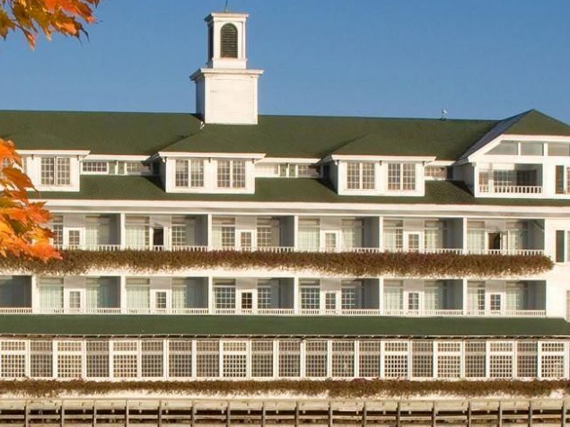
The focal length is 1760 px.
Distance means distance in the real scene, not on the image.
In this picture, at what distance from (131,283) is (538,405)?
16381 millimetres

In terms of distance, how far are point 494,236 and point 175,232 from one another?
1279cm

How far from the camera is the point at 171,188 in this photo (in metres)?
68.1

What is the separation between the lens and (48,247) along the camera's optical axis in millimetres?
12416

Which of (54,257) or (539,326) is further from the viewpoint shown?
(539,326)

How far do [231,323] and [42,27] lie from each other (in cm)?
5417

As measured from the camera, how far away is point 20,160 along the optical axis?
1213 centimetres

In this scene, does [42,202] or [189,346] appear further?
[189,346]

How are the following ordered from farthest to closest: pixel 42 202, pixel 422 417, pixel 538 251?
pixel 538 251, pixel 422 417, pixel 42 202

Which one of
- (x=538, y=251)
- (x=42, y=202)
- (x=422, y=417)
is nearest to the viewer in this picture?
(x=42, y=202)

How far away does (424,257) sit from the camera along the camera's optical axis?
68575 mm

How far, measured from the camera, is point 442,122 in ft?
249

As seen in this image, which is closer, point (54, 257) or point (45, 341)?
point (54, 257)

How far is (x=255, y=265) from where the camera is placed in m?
67.6

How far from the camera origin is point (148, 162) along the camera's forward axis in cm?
7000

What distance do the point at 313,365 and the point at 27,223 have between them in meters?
54.2

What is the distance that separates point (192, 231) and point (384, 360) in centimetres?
918

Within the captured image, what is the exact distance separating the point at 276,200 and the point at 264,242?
2505mm

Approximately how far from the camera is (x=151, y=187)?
2680 inches

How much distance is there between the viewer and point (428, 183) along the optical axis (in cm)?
7146

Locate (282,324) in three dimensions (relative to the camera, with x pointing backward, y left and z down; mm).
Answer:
(-66139, 110, 4143)

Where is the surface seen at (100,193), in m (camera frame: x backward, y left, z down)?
(-67.09, 7.02, -0.77)

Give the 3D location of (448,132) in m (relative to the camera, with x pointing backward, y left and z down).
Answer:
(-74.71, -6.79, -3.39)
